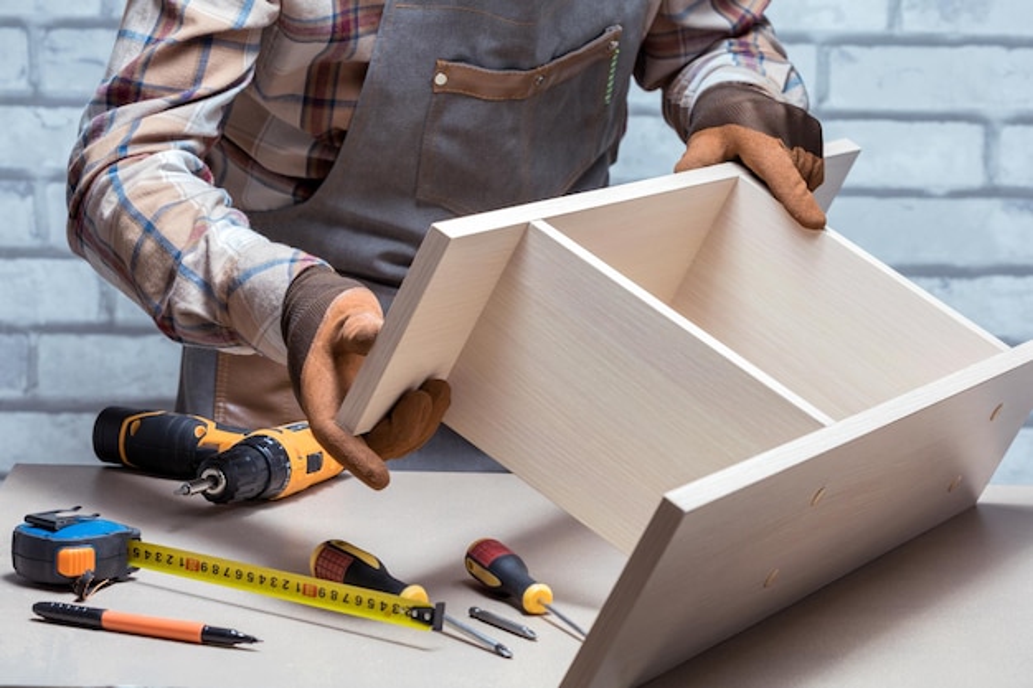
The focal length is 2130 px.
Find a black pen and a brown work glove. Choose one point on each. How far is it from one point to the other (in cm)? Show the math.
Black pen: pixel (141, 624), depth ≈ 123.4 cm
Brown work glove: pixel (334, 367), depth ≈ 133.7 cm
Difference in the image plane ≈ 18.0 cm
Depth difference = 133.7 - 123.4 = 10.3 cm
Straight-line distance = √(difference in the image plane² + depth difference²) = √(18.0² + 10.3²) = 20.7 cm
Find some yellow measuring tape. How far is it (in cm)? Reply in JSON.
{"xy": [286, 586], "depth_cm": 128.5}
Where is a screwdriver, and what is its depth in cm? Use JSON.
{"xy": [380, 579], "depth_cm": 129.8}
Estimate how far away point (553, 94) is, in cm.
168.3
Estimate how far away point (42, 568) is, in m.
1.29
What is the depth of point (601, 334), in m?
1.27
